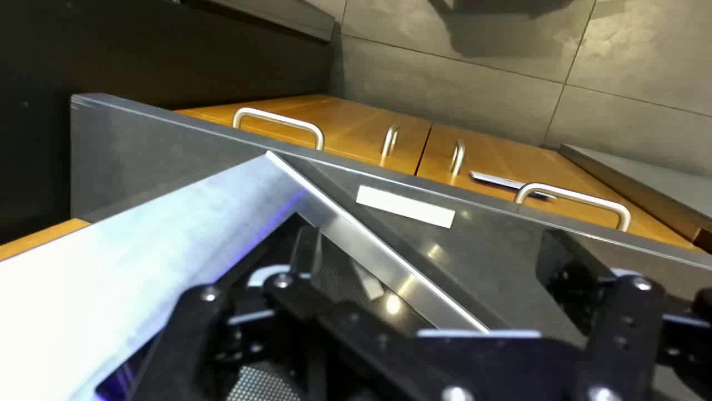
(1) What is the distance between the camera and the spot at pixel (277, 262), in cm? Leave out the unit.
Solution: 22.0
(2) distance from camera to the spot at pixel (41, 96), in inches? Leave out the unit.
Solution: 13.7
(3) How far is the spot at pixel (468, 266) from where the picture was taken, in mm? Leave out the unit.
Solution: 328
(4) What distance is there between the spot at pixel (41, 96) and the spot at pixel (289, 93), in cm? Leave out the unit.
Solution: 60.2
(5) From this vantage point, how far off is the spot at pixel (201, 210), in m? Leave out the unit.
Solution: 0.213
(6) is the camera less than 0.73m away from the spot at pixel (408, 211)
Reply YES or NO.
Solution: YES
